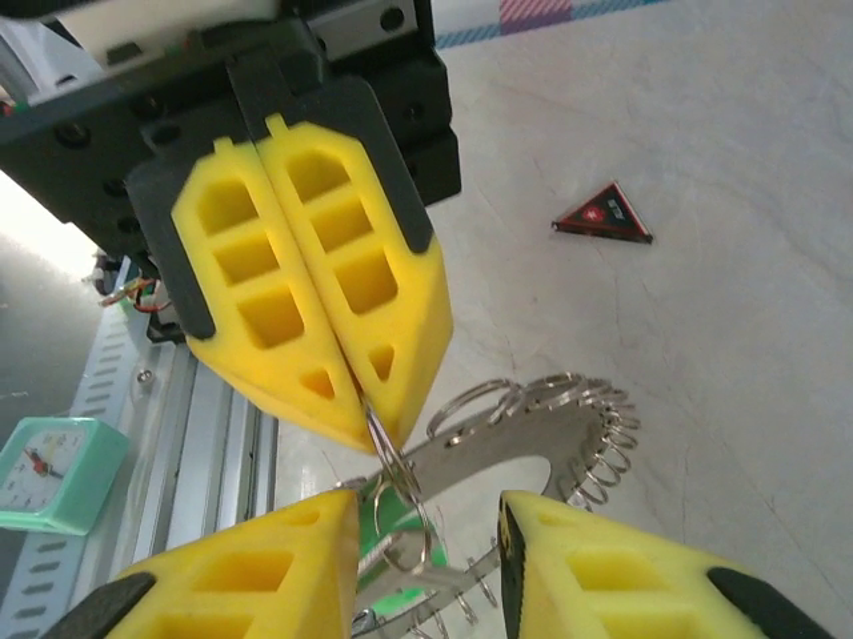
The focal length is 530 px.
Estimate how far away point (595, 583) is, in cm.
7.3
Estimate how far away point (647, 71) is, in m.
0.493
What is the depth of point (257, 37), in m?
0.115
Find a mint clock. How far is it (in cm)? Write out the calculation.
Pixel: (60, 462)
Edge pixels: (56, 531), (67, 418)
Size in pixels = sqrt((67 - 56)^2 + (531 - 418)^2) = 114 px
Actual size: about 6.4 cm
Depth = focal length * actual size / size in pixels = 530 * 6.4 / 114 = 29.8 cm
